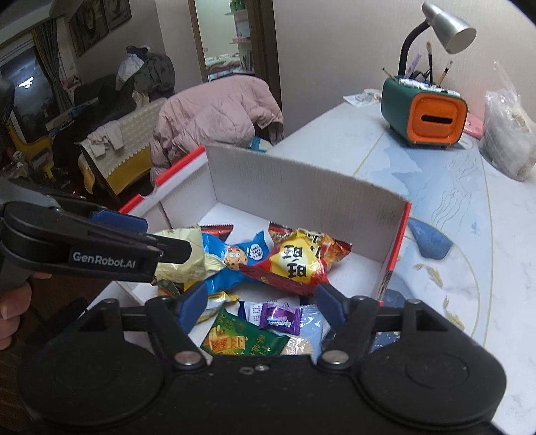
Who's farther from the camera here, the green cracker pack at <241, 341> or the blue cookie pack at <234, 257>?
My answer is the blue cookie pack.
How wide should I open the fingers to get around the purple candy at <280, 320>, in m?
Looks like 0.022 m.
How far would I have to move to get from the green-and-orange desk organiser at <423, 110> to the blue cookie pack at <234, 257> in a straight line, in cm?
Estimated: 49.7 cm.
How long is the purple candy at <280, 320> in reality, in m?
I'd guess 0.038 m.
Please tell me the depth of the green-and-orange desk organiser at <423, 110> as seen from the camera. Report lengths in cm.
The depth is 41.4 cm.
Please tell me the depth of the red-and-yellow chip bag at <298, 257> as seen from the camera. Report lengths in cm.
Approximately 24.1 cm.
